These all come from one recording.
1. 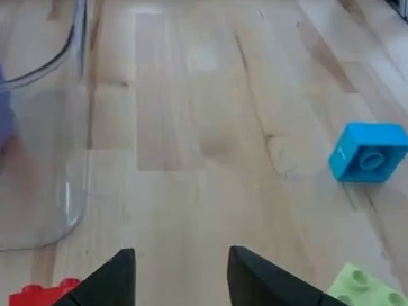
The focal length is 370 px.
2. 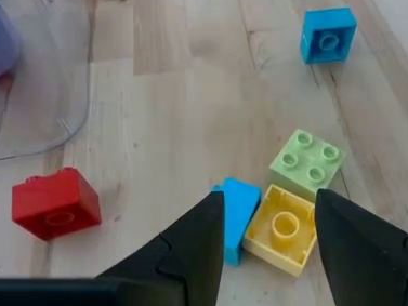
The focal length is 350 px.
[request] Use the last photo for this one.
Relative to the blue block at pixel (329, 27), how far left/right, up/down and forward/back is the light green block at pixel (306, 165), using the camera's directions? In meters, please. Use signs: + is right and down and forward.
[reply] -0.024, +0.090, -0.044
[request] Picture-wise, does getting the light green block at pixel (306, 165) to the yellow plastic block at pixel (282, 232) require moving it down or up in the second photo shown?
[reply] down
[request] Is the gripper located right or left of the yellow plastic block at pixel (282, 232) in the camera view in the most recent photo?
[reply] left
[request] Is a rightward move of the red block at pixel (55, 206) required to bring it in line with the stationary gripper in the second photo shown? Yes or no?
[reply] yes
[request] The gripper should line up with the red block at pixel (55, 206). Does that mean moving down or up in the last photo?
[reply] down
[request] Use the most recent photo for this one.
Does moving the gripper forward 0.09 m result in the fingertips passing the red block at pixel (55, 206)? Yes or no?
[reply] yes
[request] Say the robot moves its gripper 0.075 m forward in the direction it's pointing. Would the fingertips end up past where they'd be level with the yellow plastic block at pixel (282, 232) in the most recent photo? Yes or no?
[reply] yes
